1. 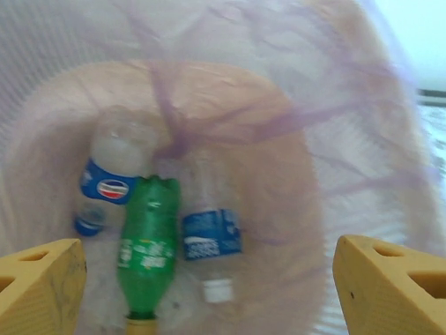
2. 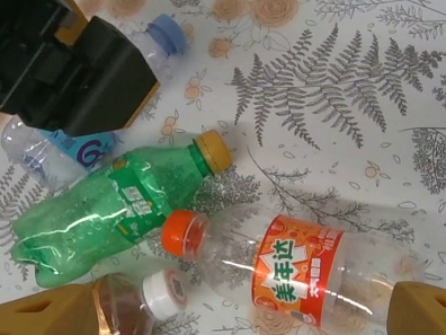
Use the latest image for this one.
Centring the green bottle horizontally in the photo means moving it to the right.
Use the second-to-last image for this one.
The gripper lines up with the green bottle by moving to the left.
